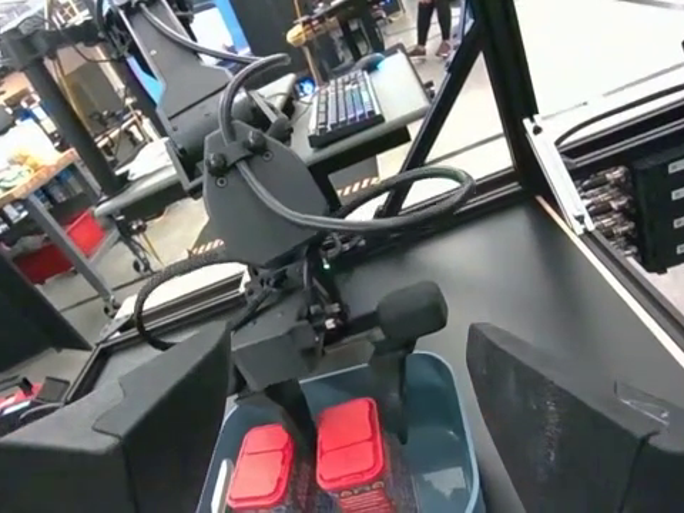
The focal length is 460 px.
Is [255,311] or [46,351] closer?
[255,311]

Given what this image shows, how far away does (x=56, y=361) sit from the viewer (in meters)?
2.751

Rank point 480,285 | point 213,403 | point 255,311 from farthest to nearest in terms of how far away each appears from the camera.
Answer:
point 480,285 > point 255,311 > point 213,403

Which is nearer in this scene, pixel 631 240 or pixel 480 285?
pixel 480 285

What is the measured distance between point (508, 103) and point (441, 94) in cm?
8.1

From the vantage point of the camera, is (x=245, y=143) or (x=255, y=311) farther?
(x=255, y=311)

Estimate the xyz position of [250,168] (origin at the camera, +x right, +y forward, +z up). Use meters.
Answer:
(-0.050, 0.246, 0.047)

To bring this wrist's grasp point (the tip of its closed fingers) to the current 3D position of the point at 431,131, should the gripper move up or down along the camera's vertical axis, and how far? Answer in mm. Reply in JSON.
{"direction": "up", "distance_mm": 175}

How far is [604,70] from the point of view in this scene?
263.6cm

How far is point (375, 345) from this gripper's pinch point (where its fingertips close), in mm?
204

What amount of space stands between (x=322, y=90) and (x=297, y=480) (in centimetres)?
110.4

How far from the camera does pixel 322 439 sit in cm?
33.1

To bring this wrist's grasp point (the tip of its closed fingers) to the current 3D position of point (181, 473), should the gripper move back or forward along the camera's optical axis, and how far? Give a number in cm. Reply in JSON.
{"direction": "back", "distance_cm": 3.5}

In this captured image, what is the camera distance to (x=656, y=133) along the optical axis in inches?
23.69

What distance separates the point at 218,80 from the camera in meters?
0.335

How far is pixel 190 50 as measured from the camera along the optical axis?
1.200 feet

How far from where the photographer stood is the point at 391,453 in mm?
324

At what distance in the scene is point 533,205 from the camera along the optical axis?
24.08 inches

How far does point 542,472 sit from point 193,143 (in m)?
0.291

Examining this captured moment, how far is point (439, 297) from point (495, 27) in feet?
1.225

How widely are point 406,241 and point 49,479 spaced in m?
0.633

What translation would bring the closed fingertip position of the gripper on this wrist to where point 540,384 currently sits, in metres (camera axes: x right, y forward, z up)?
(0.031, -0.030, -0.002)

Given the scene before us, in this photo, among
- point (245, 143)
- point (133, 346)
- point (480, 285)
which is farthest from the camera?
point (133, 346)

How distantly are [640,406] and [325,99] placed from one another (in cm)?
117.2

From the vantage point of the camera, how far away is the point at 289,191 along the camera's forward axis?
0.834 ft

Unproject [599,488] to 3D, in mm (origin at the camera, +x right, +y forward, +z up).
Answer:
(36, 67, -33)

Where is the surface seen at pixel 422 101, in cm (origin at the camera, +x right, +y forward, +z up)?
(15.9, 94.1, 31.0)
